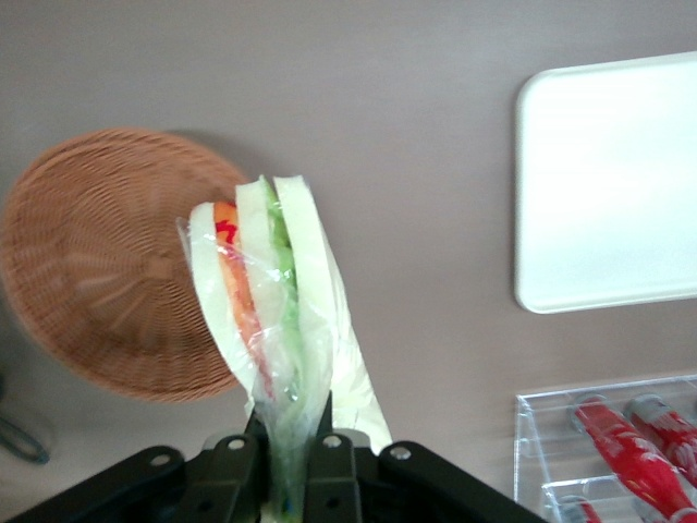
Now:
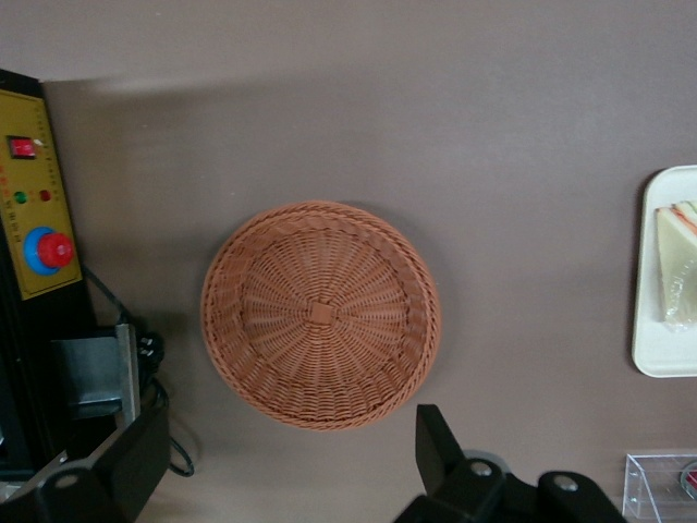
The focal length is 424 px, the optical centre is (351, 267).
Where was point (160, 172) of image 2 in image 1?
out of view
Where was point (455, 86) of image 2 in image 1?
out of view
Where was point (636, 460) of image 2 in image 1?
[526, 400]
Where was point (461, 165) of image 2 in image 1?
[305, 78]
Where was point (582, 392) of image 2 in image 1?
[467, 335]
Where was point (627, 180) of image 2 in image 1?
[499, 90]
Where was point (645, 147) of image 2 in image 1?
[516, 49]
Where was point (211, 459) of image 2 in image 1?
[68, 442]
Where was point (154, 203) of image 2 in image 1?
out of view
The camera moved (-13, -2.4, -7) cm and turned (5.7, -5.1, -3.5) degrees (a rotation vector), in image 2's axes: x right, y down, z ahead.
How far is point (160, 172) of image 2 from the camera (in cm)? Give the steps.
Same point in image 1: out of view, so can't triangulate
Depth: about 54.2 cm
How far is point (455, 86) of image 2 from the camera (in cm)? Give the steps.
Same point in image 1: out of view, so can't triangulate
Depth: about 49.2 cm
